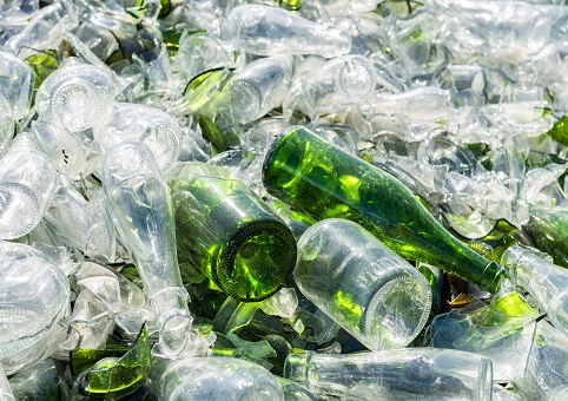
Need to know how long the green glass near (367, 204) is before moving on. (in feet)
0.9 ft
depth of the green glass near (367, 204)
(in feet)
4.2 ft
